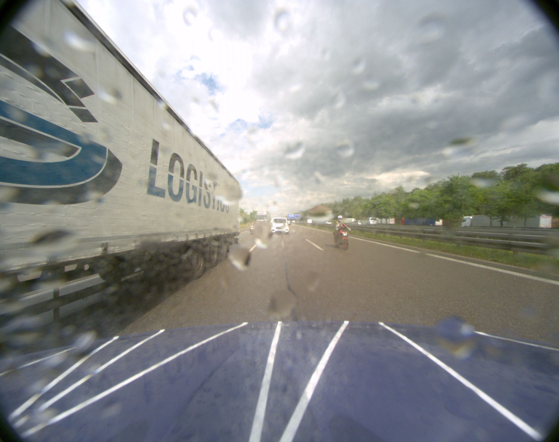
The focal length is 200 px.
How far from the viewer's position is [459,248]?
843 cm

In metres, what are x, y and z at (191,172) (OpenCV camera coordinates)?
(-2.25, -1.28, 4.97)

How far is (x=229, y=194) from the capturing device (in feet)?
29.4

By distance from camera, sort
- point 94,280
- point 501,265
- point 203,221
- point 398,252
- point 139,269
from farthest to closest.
point 398,252 > point 501,265 > point 203,221 > point 139,269 > point 94,280

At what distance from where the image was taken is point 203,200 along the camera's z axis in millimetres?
5798

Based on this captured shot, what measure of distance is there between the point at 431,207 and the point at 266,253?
54.7 metres

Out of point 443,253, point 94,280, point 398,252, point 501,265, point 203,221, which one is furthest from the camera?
point 398,252

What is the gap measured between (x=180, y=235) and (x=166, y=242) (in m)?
0.51

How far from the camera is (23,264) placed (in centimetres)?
166

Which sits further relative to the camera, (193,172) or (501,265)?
(501,265)

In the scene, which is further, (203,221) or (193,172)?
(203,221)

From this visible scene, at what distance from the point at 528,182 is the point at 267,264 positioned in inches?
2075

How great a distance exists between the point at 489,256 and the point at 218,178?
10317 millimetres

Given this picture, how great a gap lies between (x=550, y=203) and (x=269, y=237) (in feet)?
127

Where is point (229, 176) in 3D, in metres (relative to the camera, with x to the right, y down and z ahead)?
(-2.34, -2.12, 8.97)

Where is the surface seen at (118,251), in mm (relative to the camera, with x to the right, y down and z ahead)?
(-2201, 392, 2672)

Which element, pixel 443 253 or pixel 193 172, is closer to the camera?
pixel 193 172

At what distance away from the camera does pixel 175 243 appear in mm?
4101

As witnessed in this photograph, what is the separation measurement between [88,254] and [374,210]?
76.1 meters

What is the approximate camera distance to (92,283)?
9.19ft

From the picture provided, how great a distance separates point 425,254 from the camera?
940cm

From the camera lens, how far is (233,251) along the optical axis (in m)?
11.0

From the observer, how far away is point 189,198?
4.86m
